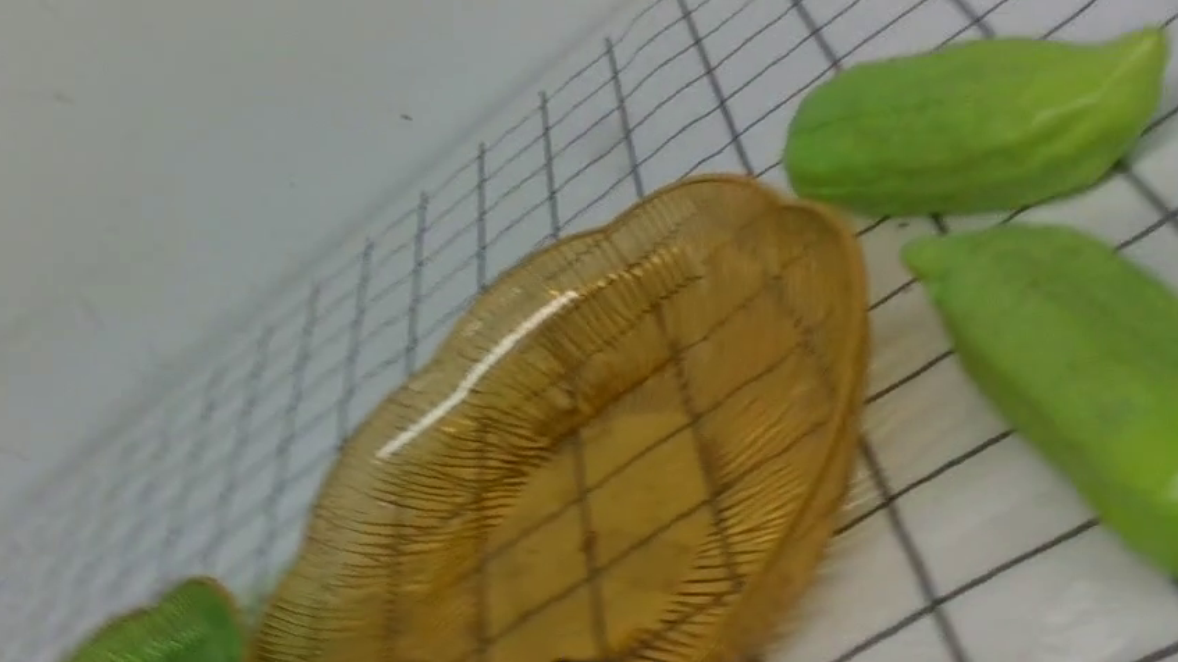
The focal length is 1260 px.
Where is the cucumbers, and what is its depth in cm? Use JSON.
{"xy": [974, 123], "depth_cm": 34.9}
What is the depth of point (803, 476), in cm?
35.8
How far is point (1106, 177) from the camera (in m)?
0.352
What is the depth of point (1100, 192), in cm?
35.0
